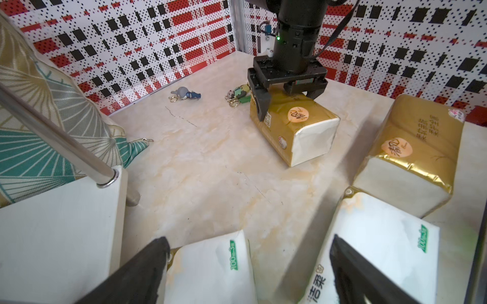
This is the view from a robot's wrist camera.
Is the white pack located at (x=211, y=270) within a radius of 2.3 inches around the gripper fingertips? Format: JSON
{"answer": false}

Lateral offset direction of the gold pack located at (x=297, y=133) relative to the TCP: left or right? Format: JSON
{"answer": "right"}

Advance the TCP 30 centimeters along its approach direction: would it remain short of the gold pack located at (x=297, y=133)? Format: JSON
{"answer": false}

